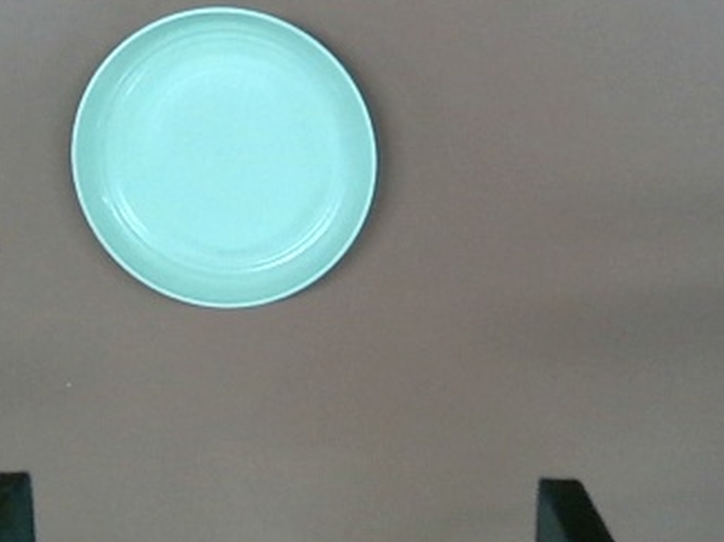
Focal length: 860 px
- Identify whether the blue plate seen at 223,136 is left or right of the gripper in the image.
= left
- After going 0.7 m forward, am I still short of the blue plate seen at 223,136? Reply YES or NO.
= NO.
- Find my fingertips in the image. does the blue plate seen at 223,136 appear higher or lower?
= Higher.
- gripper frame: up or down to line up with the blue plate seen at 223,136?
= Up.
